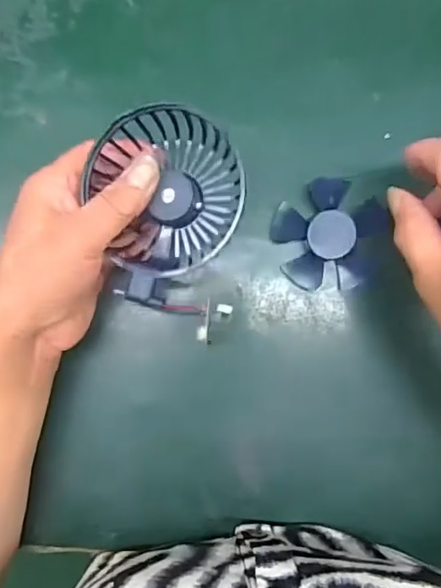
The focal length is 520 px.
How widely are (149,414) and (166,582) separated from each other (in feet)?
0.385

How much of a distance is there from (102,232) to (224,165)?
81 millimetres

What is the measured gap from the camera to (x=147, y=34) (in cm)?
35.5

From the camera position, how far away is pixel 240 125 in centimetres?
36.3

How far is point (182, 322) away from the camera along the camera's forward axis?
347mm

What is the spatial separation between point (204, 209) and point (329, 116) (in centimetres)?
11.8

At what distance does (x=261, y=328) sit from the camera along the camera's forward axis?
353 millimetres

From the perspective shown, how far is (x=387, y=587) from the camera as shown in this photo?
23.6cm

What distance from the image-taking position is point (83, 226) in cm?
27.1

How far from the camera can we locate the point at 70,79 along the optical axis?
1.153 feet

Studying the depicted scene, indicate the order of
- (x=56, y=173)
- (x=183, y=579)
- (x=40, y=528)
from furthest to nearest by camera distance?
(x=40, y=528)
(x=56, y=173)
(x=183, y=579)

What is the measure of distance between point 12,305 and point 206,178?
0.130 m

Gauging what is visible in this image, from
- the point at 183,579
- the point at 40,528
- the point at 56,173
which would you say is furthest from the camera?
the point at 40,528

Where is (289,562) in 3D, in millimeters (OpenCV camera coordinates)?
(36, 143, 263)

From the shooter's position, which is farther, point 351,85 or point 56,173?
point 351,85

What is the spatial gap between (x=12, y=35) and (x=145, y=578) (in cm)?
34.3

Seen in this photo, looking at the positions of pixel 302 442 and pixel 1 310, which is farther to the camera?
pixel 302 442

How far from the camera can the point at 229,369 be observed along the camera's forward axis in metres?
0.351

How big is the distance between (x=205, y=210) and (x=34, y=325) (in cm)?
11.7

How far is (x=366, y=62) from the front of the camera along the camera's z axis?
1.169 feet

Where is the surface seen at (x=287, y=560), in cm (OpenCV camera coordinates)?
(3.6, 14.3, 26.5)

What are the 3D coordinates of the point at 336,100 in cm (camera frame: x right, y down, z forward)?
(7.5, -12.4, 35.8)
